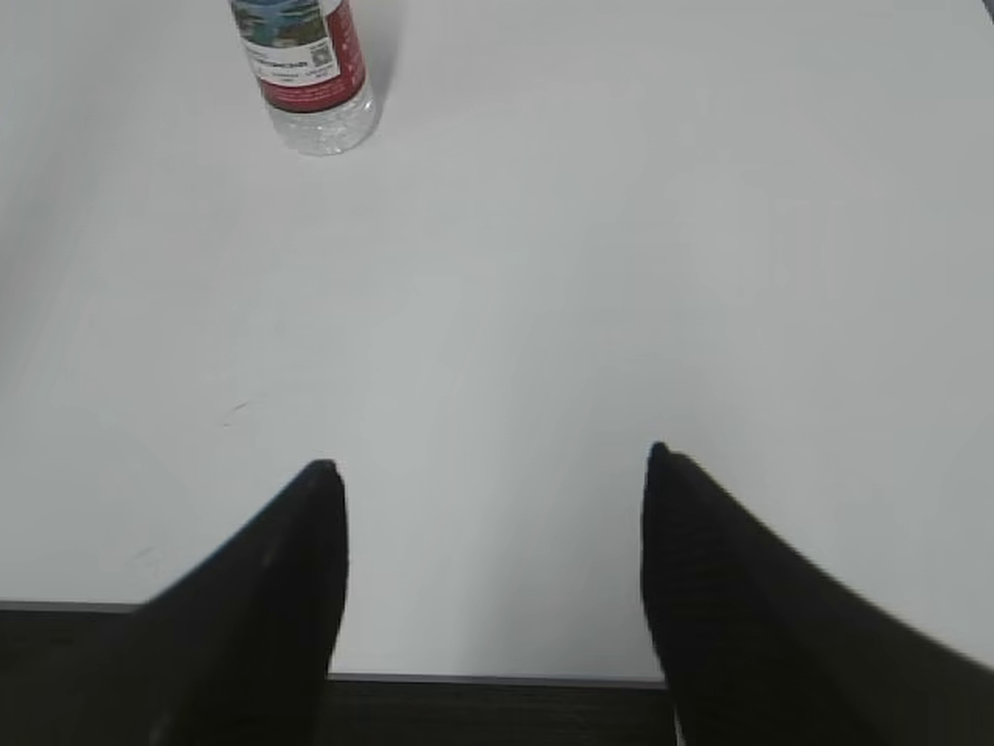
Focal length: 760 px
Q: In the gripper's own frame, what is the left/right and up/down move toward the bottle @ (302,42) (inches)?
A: left 3.7 inches / up 2.0 inches
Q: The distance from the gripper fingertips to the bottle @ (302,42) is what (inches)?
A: ~14.0 inches
